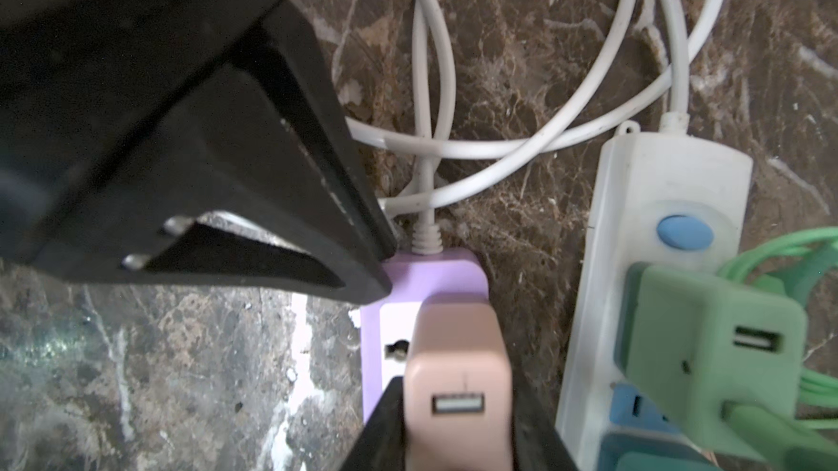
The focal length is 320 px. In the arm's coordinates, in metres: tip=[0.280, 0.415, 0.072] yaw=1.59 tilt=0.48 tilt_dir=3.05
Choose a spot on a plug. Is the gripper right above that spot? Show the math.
Plug: at (710, 339)
Where the gripper would land: (453, 391)
Error right in the picture ≈ 0.065 m
Error up in the picture ≈ 0.019 m
Picture right, in the arm's axes = (cos(yaw), sin(yaw)) = (cos(1.59), sin(1.59)) = (-0.019, 1.000)
Picture up, in the arm's axes = (-sin(yaw), cos(yaw)) = (-1.000, -0.019)
Move = error right × picture right + error up × picture up = 0.065 × (-0.019, 1.000) + 0.019 × (-1.000, -0.019) = (-0.020, 0.065) m
Target = tip + move = (0.280, 0.415) + (-0.020, 0.065) = (0.260, 0.480) m
Length of the move = √((-0.020)² + 0.065²) = 0.068 m
Lined up (within 0.02 m)? 0.068 ≥ 0.02, so no
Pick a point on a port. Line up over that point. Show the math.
Port: at (468, 403)
Where the gripper would land: (453, 391)
Error right in the picture ≈ 0.002 m
Error up in the picture ≈ 0.008 m (measured parallel to the ground, though from here the point appears below the landing spot)
Picture right, in the arm's axes = (cos(yaw), sin(yaw)) = (cos(1.59), sin(1.59)) = (-0.019, 1.000)
Picture up, in the arm's axes = (-sin(yaw), cos(yaw)) = (-1.000, -0.019)
Move = error right × picture right + error up × picture up = 0.002 × (-0.019, 1.000) + 0.008 × (-1.000, -0.019) = (-0.008, 0.002) m
Target = tip + move = (0.280, 0.415) + (-0.008, 0.002) = (0.272, 0.417) m
Length of the move = √((-0.008)² + 0.002²) = 0.008 m
Lined up before moving (within 0.02 m)? 0.008 < 0.02, so yes
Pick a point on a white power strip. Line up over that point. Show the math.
White power strip: at (672, 188)
Where the gripper would land: (453, 391)
Error right in the picture ≈ 0.087 m
Error up in the picture ≈ 0.057 m
Picture right, in the arm's axes = (cos(yaw), sin(yaw)) = (cos(1.59), sin(1.59)) = (-0.019, 1.000)
Picture up, in the arm's axes = (-sin(yaw), cos(yaw)) = (-1.000, -0.019)
Move = error right × picture right + error up × picture up = 0.087 × (-0.019, 1.000) + 0.057 × (-1.000, -0.019) = (-0.059, 0.086) m
Target = tip + move = (0.280, 0.415) + (-0.059, 0.086) = (0.221, 0.501) m
Length of the move = √((-0.059)² + 0.086²) = 0.104 m
Lined up before moving (within 0.02 m)? 0.104 ≥ 0.02, so no
